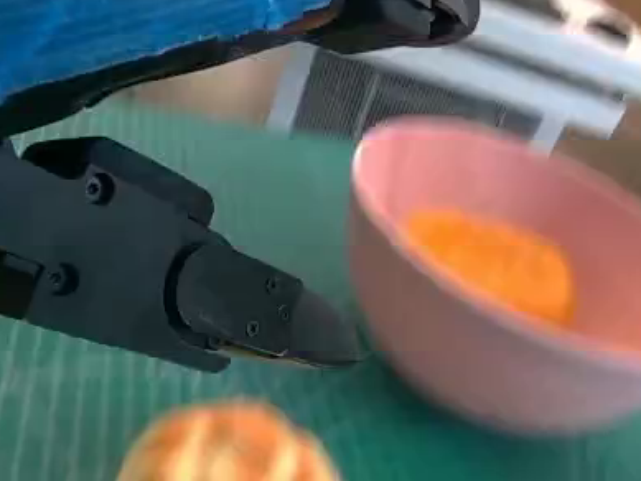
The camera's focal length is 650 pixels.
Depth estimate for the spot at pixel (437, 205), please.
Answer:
~37.4cm
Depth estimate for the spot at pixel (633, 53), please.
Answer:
~101.9cm
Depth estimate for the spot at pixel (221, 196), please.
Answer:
~42.1cm
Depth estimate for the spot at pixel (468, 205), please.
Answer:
~38.3cm
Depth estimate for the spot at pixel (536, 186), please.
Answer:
~38.2cm
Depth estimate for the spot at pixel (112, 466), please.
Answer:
~24.7cm
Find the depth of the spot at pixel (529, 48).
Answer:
~98.2cm
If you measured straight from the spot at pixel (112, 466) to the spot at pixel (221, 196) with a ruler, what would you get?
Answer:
~20.8cm
